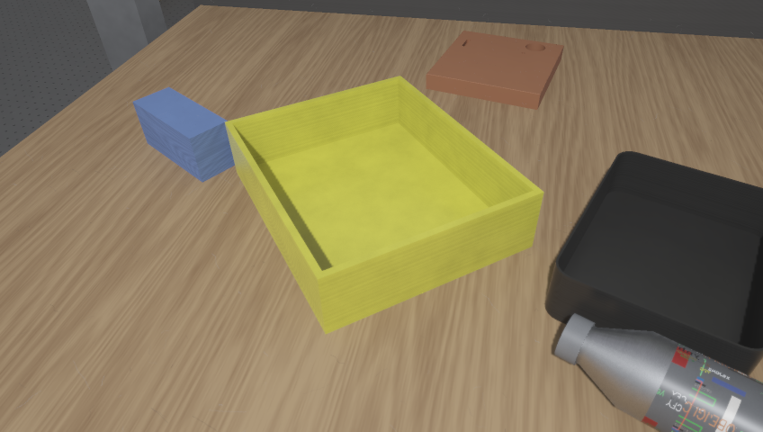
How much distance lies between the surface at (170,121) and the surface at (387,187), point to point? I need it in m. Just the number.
0.216
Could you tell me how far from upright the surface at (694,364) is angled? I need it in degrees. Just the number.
87
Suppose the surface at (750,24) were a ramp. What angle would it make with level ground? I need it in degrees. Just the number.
90
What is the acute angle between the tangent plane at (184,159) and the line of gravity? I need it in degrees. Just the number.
0
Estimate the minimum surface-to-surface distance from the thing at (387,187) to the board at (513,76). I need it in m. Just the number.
0.087
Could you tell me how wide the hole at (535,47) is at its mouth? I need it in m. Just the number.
0.025
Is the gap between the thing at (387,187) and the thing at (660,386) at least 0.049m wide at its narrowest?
yes
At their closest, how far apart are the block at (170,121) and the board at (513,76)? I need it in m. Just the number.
0.250
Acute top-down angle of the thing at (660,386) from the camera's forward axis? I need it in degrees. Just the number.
51
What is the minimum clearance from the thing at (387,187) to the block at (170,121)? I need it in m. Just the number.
0.011
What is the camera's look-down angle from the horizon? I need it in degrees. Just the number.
41
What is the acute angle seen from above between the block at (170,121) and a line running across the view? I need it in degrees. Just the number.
43
